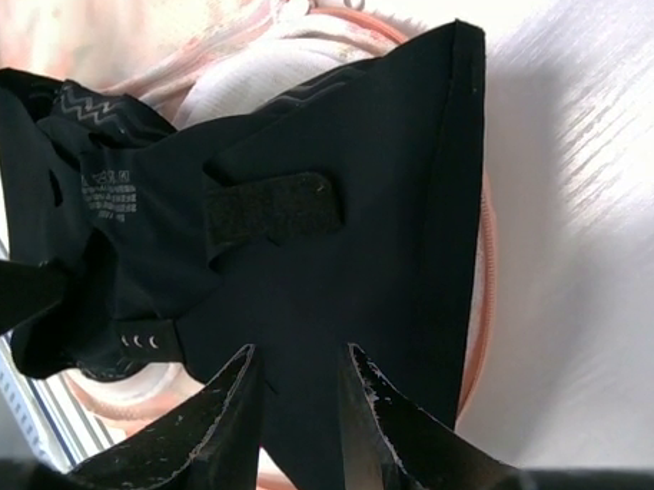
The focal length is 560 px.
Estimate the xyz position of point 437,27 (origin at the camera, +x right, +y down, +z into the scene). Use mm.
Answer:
(26, -52, 138)

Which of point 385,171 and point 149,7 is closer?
point 385,171

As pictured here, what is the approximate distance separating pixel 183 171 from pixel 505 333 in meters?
0.122

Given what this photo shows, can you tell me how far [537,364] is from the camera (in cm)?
18.2

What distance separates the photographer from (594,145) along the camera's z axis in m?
0.160

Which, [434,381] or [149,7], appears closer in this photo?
[434,381]

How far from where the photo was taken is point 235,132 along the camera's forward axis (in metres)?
0.183

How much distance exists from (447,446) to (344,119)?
103mm

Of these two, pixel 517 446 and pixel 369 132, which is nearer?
pixel 369 132

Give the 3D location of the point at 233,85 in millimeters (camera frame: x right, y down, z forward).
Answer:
(-36, -62, 221)

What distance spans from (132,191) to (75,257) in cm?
7.1

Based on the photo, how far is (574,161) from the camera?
0.539 ft

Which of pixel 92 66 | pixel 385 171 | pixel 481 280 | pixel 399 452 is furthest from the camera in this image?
pixel 92 66

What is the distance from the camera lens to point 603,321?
167mm

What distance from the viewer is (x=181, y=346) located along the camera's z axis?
217 millimetres

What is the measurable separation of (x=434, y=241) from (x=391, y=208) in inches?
0.60

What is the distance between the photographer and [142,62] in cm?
27.6

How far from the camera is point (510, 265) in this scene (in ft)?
0.595

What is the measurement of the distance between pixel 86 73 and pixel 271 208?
0.193 m

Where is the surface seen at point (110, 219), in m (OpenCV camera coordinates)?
(-0.084, -0.010, 0.217)

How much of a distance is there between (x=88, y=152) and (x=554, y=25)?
0.563 feet

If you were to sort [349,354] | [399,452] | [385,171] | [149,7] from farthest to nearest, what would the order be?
[149,7]
[385,171]
[349,354]
[399,452]

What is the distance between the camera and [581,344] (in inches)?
6.75
